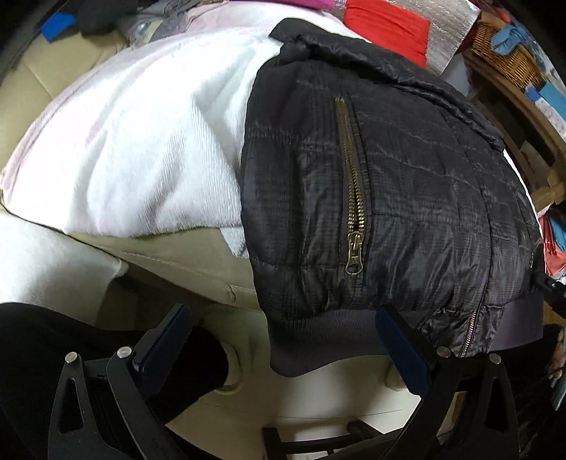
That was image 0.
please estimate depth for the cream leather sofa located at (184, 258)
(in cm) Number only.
15.0
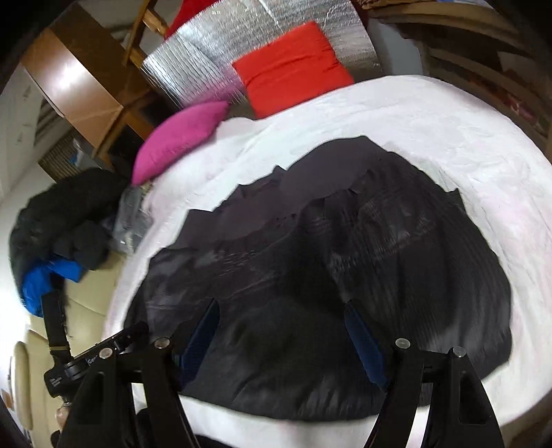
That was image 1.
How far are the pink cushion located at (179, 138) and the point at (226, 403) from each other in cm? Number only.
67.0
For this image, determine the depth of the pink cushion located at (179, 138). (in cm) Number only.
54.8
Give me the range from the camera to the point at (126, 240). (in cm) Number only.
65.1
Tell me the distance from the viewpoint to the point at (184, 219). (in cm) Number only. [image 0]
13.9
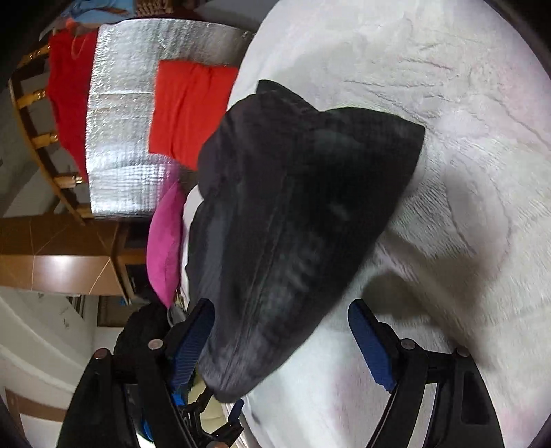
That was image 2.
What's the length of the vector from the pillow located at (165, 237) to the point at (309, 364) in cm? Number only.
55.6
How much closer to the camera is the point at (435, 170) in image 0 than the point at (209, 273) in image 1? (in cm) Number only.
8.8
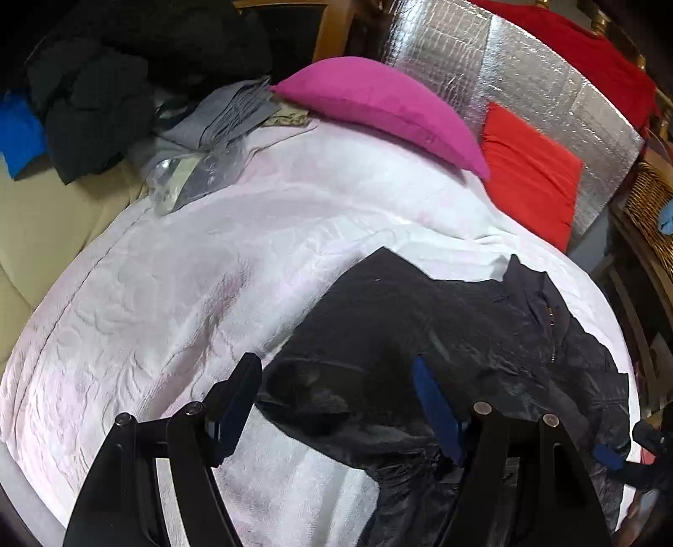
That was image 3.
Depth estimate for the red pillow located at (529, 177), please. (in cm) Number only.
54.0
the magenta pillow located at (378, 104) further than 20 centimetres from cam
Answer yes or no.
Yes.
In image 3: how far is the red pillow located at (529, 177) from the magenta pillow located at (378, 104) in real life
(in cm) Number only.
53.9
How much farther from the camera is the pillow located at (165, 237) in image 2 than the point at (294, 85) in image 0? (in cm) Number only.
41.1
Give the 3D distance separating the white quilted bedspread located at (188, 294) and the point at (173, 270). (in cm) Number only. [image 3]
4.7
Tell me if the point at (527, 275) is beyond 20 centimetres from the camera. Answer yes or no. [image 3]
Yes.
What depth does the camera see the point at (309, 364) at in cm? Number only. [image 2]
17.1
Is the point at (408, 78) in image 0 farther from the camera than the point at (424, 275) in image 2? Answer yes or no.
Yes.
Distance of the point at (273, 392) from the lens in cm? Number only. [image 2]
23.2
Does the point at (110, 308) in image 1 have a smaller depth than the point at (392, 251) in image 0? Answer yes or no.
No.
